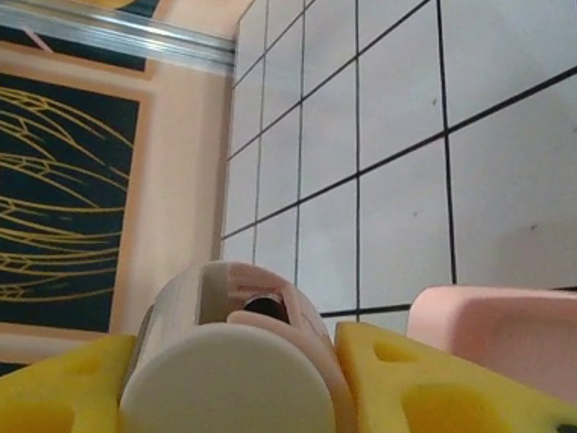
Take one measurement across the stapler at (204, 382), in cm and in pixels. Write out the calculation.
Physical size: about 2.6 cm
Opposite edges: (126, 382), (345, 382)
Size in the image = 345 - 126 = 219 px
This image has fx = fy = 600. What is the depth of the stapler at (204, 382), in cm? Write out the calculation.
Distance from the camera = focal length * physical size / size in the image = 600 * 2.6 / 219 = 7.1 cm
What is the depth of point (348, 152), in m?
0.470
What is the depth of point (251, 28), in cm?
76.2
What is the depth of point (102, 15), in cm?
81.9
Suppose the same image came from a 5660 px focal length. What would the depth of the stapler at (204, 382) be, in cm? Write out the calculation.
Distance from the camera = focal length * physical size / size in the image = 5660 * 2.6 / 219 = 67.2 cm
